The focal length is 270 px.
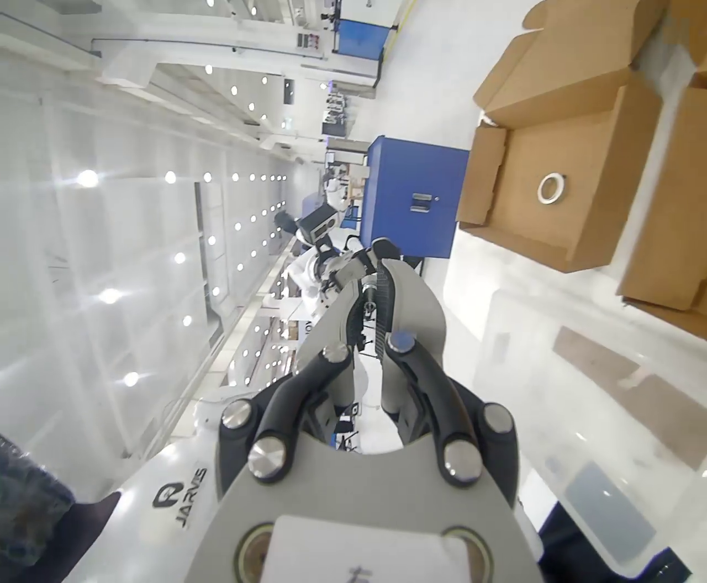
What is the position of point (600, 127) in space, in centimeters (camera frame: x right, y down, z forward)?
(34.2, -21.9, 35.4)

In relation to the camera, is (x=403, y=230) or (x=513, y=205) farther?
(x=403, y=230)

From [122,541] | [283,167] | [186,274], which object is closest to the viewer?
[122,541]

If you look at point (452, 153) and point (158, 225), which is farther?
point (158, 225)

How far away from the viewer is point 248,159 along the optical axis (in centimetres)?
655.6

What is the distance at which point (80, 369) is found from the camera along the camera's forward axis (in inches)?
105.31

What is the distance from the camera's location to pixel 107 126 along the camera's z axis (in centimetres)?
293.4

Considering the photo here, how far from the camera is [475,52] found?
205.2 cm

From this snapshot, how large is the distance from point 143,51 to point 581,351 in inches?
211.80

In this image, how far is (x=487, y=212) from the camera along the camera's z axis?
600mm

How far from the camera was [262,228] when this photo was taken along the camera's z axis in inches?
283.90

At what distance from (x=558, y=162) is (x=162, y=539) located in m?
0.740

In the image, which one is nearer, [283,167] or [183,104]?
[183,104]

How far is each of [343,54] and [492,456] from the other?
20.821 feet

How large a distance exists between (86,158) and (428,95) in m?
3.993

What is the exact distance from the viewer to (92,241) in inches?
111.72

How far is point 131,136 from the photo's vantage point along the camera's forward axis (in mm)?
3302

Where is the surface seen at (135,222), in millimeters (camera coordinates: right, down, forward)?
(-3105, -811, 3440)

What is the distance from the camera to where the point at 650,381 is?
11.03 inches

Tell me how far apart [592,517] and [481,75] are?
259.0 centimetres

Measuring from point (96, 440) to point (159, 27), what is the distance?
5.452 metres

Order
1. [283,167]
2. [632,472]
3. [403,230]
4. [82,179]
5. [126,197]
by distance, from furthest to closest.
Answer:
1. [283,167]
2. [126,197]
3. [82,179]
4. [403,230]
5. [632,472]

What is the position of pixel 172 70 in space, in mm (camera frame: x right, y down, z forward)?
(-3123, -3486, 3992)
